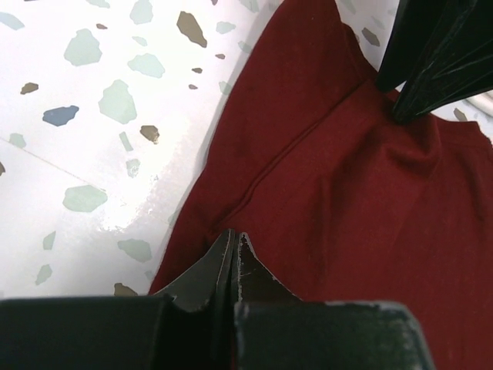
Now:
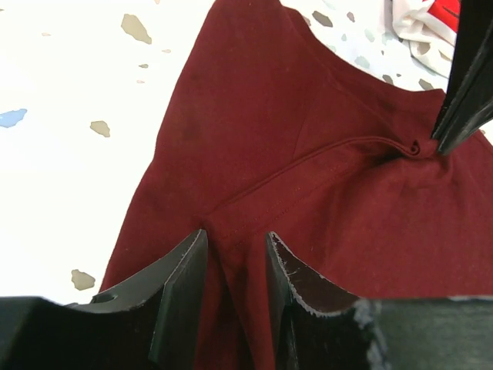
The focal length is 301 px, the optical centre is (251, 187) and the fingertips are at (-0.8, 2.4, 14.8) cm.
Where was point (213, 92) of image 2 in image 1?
[266, 106]
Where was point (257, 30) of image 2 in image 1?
[314, 45]
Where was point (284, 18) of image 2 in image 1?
[340, 34]
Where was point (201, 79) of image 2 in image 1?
[256, 92]
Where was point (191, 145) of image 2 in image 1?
[241, 161]
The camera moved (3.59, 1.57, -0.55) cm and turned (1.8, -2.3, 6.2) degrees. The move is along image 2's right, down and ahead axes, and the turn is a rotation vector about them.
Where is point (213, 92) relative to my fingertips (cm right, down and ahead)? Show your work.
Same point in image 1: (266, 106)
Lens distortion: small
With the camera's turn undone = (266, 106) rotated by (-1.8, 2.3, -6.2) degrees = (270, 114)
Disparity in x = 270 - 213 = 57 px
Pixels from centre = 270 - 251 = 19 px
Depth = (focal length × move right - pixels from centre × move ahead) / disparity = (301 × 3.59 - 19 × (-0.55)) / 57 = (1080.59 - (-10.45)) / 57 = 1091.04 / 57 = 19.1 cm
Right of the camera = (x - centre x) × depth / focal length = (213 - 251) × 19.1 / 301 = -2.4 cm
Down from the camera = (y - centre y) × depth / focal length = (92 - 187) × 19.1 / 301 = -6.0 cm
Offset = (right, down, depth) - fingertips = (-2.4, -6.0, 19.1) - (-0.8, 2.4, 14.8) = (-1.6, -8.4, 4.3) cm
Between the fingers? no
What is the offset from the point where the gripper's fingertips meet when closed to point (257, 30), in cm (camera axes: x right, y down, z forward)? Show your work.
Same point in image 1: (314, 45)
Lens distortion: small
With the camera's turn undone = (314, 45) rotated by (-1.8, 2.3, -6.2) degrees = (311, 49)
Disparity in x = 311 - 257 = 54 px
Pixels from centre = 311 - 251 = 60 px
Depth = (focal length × move right - pixels from centre × move ahead) / disparity = (301 × 3.59 - 60 × (-0.55)) / 54 = (1080.59 - (-33)) / 54 = 1113.59 / 54 = 20.6 cm
Right of the camera = (x - centre x) × depth / focal length = (257 - 251) × 20.6 / 301 = 0.4 cm
Down from the camera = (y - centre y) × depth / focal length = (30 - 187) × 20.6 / 301 = -10.7 cm
Offset = (right, down, depth) - fingertips = (0.4, -10.7, 20.6) - (-0.8, 2.4, 14.8) = (1.2, -13.1, 5.8) cm
Between the fingers? no
